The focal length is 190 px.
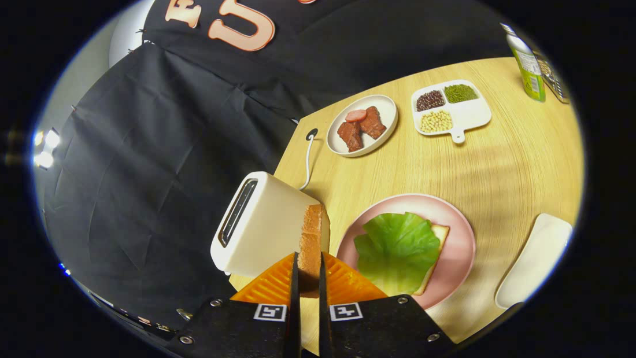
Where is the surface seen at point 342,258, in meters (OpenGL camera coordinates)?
(0.040, -0.146, -0.278)

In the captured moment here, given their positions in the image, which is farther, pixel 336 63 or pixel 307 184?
pixel 336 63

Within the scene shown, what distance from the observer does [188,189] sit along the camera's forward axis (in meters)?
0.798

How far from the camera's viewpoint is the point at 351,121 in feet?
1.482

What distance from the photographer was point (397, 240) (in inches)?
8.94

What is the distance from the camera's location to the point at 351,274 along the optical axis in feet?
0.344

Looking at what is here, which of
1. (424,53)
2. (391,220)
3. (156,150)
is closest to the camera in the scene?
(391,220)

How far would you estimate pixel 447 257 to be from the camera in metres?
0.178

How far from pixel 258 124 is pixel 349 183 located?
0.839 metres

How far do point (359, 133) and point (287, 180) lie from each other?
0.929ft

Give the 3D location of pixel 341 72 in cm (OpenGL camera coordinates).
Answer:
(10.0, 49.8, -65.7)

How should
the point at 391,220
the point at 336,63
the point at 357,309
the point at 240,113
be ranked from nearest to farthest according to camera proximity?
the point at 357,309
the point at 391,220
the point at 336,63
the point at 240,113

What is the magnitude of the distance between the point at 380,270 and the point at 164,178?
0.987 meters

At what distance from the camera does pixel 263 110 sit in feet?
3.342

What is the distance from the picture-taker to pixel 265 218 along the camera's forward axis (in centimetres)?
30.1

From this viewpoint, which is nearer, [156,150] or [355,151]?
[355,151]

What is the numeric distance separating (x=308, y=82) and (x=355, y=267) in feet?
2.873

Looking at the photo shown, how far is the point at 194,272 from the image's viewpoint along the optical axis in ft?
2.415

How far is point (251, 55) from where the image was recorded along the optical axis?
681 mm

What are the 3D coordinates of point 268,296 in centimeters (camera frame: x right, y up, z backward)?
(-2.5, -7.0, -7.8)

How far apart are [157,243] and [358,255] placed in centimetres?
95.9

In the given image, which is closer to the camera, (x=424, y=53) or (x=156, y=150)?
(x=424, y=53)

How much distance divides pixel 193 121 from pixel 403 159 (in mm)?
1028
